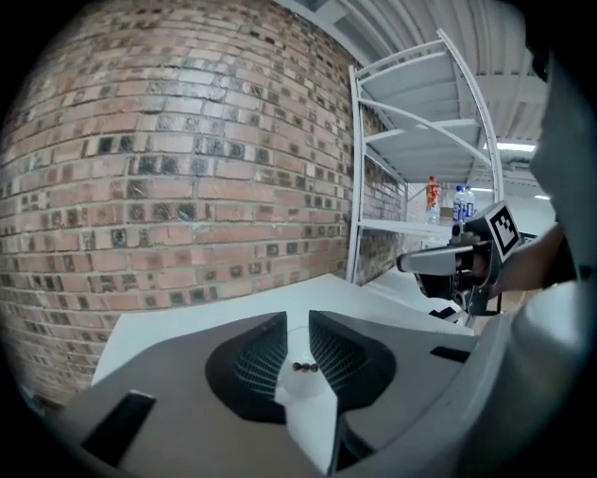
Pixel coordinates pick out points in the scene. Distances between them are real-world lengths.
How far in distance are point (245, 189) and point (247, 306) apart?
1.175ft

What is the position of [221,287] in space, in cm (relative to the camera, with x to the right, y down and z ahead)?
(-24.0, 15.2, 40.2)

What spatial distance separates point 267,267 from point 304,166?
0.404 m

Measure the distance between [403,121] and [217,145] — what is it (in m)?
1.326

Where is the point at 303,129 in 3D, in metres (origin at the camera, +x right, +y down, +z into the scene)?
(0.020, -0.433, 0.482)

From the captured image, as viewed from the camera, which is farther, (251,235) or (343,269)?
(343,269)

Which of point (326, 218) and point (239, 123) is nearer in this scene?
point (239, 123)

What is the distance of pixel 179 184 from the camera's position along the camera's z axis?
0.295 meters

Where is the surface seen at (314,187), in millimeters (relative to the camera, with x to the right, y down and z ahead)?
(63, -210, 557)

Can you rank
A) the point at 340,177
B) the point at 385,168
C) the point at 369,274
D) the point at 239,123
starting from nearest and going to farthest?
the point at 239,123
the point at 340,177
the point at 385,168
the point at 369,274

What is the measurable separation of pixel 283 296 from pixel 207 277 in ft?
0.842

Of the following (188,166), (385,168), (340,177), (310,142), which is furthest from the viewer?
(385,168)

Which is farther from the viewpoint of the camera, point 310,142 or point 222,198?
point 310,142

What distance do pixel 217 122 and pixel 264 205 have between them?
29.7cm

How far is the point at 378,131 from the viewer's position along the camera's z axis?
83.0 cm

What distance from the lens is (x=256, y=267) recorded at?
18.27 inches

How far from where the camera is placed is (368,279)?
1002 mm

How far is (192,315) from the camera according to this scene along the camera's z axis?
0.321m

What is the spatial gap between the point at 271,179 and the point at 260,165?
5.6cm

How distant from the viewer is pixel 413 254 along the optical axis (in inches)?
6.44

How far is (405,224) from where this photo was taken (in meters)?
0.524

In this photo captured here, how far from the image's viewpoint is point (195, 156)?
303mm

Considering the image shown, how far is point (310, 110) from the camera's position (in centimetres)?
48.0
